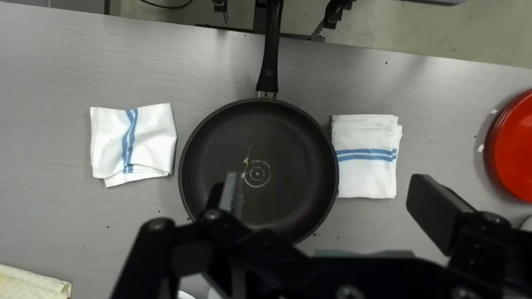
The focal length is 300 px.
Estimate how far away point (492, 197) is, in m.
0.670
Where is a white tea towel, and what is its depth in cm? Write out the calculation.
Pixel: (134, 135)
Opposite edges: (91, 147), (175, 143)
Span in the image = sqrt((175 - 91)^2 + (147 - 143)^2) = 84 px
Physical span: about 16.8 cm
Depth = focal length * physical span / span in the image = 300 * 16.8 / 84 = 60.0 cm
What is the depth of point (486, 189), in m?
0.667
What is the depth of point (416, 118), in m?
0.637
